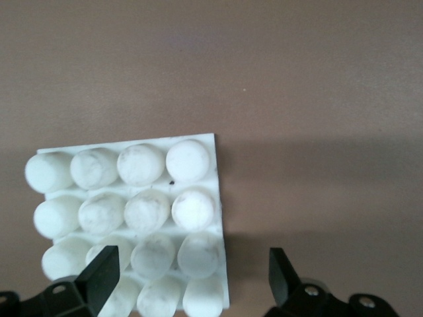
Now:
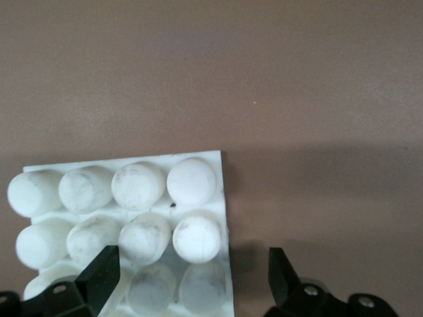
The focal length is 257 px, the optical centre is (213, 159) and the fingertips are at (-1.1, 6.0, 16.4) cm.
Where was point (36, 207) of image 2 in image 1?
[51, 184]
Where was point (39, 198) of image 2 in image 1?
[53, 176]
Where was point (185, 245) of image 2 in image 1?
[182, 216]
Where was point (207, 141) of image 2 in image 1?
[202, 125]
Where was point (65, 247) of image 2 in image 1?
[77, 220]
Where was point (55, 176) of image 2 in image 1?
[66, 157]
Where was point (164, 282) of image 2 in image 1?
[165, 249]
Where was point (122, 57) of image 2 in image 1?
[124, 48]
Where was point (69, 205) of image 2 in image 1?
[80, 182]
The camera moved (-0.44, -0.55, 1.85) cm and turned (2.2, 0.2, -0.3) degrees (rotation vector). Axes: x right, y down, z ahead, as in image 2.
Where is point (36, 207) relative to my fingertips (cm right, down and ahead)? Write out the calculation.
Match in image 1: (51, 184)
Lens distortion: small
Without the rotation = (51, 184) rotated by (-2.2, -0.2, 0.3) degrees = (49, 193)
Disparity in y = 193 - 207 = -14 px
Pixels from centre = 193 - 159 = 34 px
Depth = (focal length × move down - pixels from centre × move ahead) / disparity = (257 × (-0.55) - 34 × 1.85) / (-14) = (-141.35 - 62.9) / (-14) = -204.25 / (-14) = 14.6 cm
Right of the camera = (x - centre x) × depth / focal length = (36 - 213) × 14.6 / 257 = -10.1 cm
Down from the camera = (y - centre y) × depth / focal length = (207 - 159) × 14.6 / 257 = 2.7 cm
Offset = (right, down, depth) - fingertips = (-10.1, 2.7, 14.6) - (-1.1, 6.0, 16.4) = (-9.0, -3.3, -1.8) cm
Would closing now pinch that exact spot? no
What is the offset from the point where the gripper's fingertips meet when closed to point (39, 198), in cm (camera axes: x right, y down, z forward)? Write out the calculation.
Match in image 1: (53, 176)
Lens distortion: small
Without the rotation = (53, 176) rotated by (-2.2, -0.2, 0.3) degrees = (51, 185)
Disparity in y = 185 - 198 = -13 px
Pixels from centre = 185 - 159 = 26 px
Depth = (focal length × move down - pixels from centre × move ahead) / disparity = (257 × (-0.55) - 26 × 1.85) / (-13) = (-141.35 - 48.1) / (-13) = -189.45 / (-13) = 14.6 cm
Right of the camera ≈ -10.1 cm
Down from the camera ≈ 2.2 cm
Offset = (right, down, depth) - fingertips = (-10.1, 2.2, 14.6) - (-1.1, 6.0, 16.4) = (-9.0, -3.8, -1.8) cm
Would closing now pinch that exact spot? no
